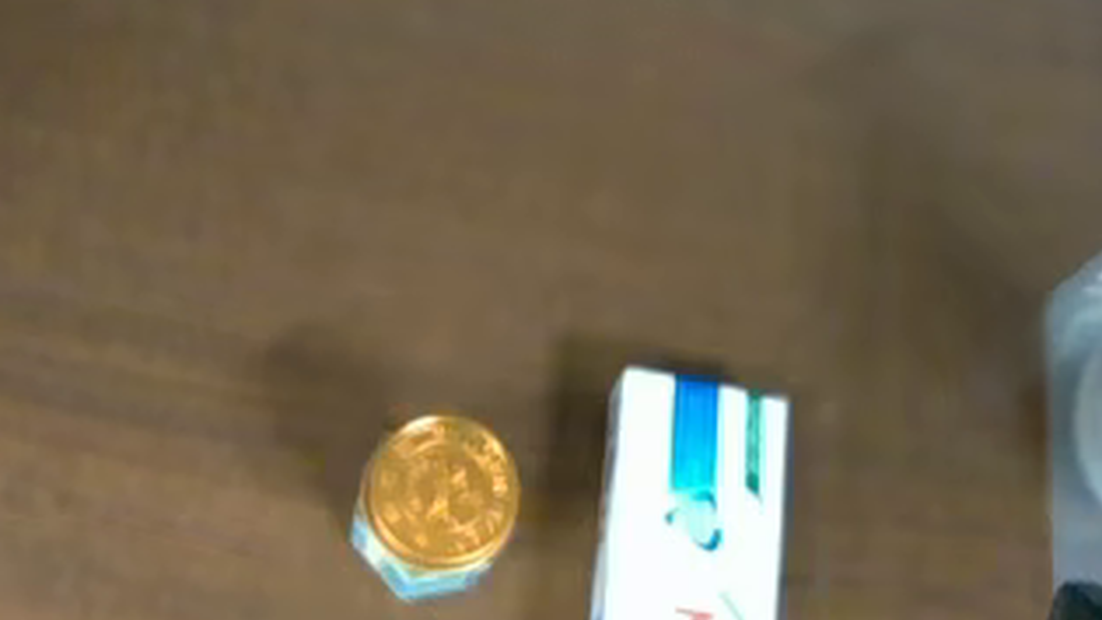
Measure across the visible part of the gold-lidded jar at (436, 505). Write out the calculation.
True size ≈ 4.0 cm
Opposite edges: (378, 447), (492, 561)
Apparent size = √((492 − 378)² + (561 − 447)²) = 161 px
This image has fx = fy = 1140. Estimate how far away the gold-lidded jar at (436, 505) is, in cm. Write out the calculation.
Depth = focal length × true size / apparent size = 1140 × 4.0 / 161 = 28.3 cm
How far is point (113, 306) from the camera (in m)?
0.351
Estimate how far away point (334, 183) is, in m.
0.381
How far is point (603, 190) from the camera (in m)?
0.395
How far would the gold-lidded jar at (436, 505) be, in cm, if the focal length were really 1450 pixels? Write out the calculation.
Depth = focal length × true size / apparent size = 1450 × 4.0 / 161 = 36.0 cm
